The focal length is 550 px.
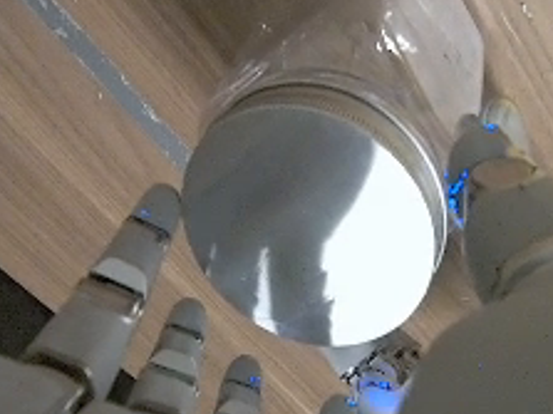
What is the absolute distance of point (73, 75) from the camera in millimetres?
321

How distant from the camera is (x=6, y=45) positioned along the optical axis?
31.9 centimetres

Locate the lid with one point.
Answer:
[311, 219]

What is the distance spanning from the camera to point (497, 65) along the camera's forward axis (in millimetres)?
262

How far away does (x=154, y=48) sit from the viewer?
300 millimetres

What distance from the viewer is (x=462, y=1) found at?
0.240 meters

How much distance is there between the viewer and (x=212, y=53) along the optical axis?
0.963 feet

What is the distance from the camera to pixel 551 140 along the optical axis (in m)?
0.277

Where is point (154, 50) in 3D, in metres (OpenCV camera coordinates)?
(-0.064, -0.073, 0.301)

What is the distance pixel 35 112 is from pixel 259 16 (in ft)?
0.512

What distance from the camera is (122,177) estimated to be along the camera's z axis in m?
0.360

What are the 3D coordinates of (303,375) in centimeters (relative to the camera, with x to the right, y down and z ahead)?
(2.1, 12.3, 41.6)
